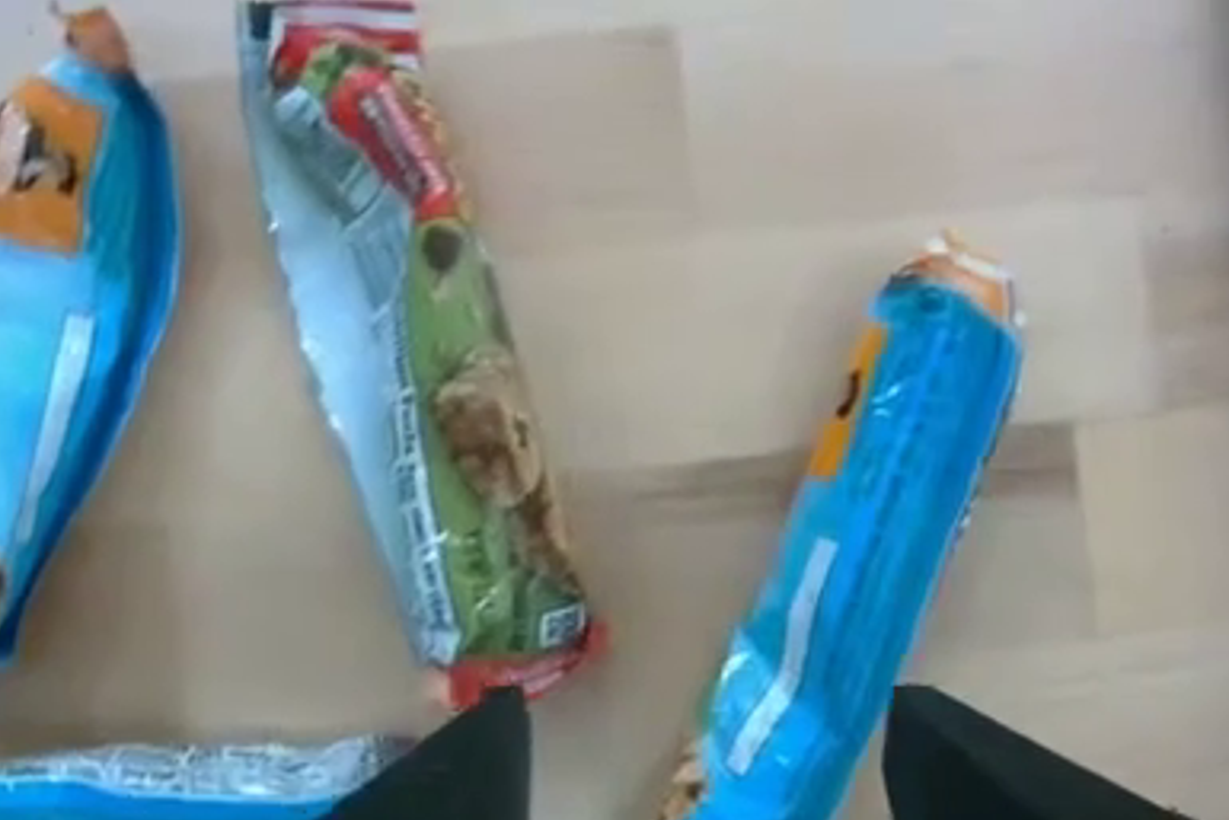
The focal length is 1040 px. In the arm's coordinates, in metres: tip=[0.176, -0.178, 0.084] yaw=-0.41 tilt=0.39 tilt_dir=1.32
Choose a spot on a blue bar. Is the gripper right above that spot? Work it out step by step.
Blue bar: at (847, 620)
Spot straight below the gripper: (720, 683)
Error right in the picture: about 0.021 m
Error up in the picture: about 0.011 m
Picture right, in the arm's axes = (cos(yaw), sin(yaw)) = (cos(-0.41), sin(-0.41)) = (0.917, -0.399)
Picture up, in the arm's axes = (-sin(yaw), cos(yaw)) = (0.399, 0.917)
Move = error right * picture right + error up * picture up = 0.021 * (0.917, -0.399) + 0.011 * (0.399, 0.917) = (0.024, 0.002) m
Target = tip + move = (0.176, -0.178) + (0.024, 0.002) = (0.200, -0.176) m
Length of the move = sqrt(0.024^2 + 0.002^2) = 0.024 m
Lined up (within 0.02 m)? 0.024 >= 0.02, so no
